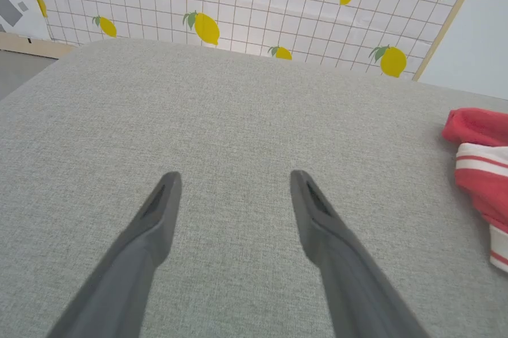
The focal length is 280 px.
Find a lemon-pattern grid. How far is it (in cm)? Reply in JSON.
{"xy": [348, 17], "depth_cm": 77.8}
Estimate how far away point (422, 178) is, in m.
0.234
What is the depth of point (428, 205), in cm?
21.5
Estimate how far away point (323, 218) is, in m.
0.081
